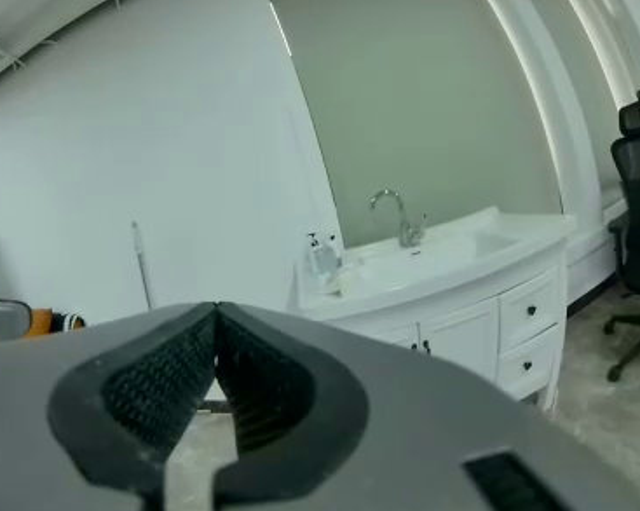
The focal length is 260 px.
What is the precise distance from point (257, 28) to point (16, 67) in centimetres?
204.5

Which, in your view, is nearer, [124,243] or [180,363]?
[180,363]

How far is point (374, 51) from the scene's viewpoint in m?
1.25

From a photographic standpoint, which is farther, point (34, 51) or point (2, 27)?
point (34, 51)

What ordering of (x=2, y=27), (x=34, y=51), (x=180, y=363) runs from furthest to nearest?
1. (x=34, y=51)
2. (x=2, y=27)
3. (x=180, y=363)

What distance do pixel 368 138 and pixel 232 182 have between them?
2.448 ft

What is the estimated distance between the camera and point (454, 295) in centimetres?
83.2

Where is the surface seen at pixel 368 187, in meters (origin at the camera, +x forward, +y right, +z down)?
(1.386, 0.261, -0.337)

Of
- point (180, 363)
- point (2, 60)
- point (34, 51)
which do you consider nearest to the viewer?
point (180, 363)

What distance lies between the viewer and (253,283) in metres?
1.25

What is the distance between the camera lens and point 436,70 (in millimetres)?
1312

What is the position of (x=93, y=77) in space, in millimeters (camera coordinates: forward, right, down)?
(935, -1317, -1034)

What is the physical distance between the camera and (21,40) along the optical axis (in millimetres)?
610

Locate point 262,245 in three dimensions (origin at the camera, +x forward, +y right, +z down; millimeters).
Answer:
(1221, -260, -43)

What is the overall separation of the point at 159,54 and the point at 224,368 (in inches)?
64.04

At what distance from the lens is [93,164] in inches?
41.34

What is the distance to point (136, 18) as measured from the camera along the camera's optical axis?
0.89 meters

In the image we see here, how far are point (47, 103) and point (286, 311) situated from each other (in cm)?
203.3

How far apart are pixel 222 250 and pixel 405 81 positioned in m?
1.33

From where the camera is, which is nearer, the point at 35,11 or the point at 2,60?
the point at 35,11

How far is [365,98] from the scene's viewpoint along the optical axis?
129.5 cm

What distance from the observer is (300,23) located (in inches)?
45.88

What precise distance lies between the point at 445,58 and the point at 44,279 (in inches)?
113.61
